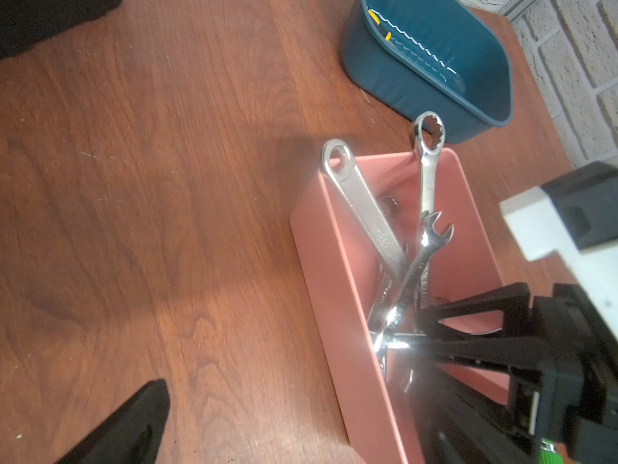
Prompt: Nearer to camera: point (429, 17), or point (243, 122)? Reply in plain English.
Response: That's point (243, 122).

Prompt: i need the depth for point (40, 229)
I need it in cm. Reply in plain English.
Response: Depth: 17.7 centimeters.

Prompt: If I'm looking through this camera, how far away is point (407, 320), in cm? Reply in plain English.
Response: Its depth is about 26.8 centimeters.

